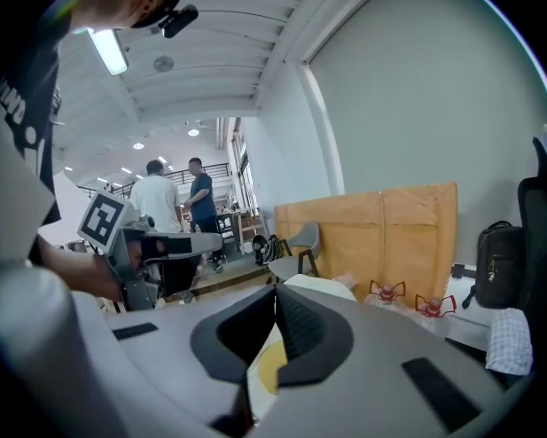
Prompt: How much distance separates the camera from point x=175, y=154? In meters, please. No need to be exact.
Response: 5.2

Prompt: Point x=248, y=108 is it farther from camera than the armchair near x=306, y=238? (Y/N)
Response: Y

Prompt: Give me the range from the camera to point x=270, y=233. In meters, please. No need to be exact.
Response: 2.3

Prompt: Estimate the distance from the camera to point x=192, y=106. In meters, please. No need to be exact.
Response: 1.5

Prompt: Less than 0.7 meters between the lens and point x=176, y=213? (Y/N)
Response: N

Prompt: how far apart the armchair near x=306, y=238 and point x=175, y=154
In meters, please. No need to be exact.
Response: 7.2

Prompt: Need depth of point x=205, y=223 from the camera. In meters, please. No need to be exact.
Response: 2.0

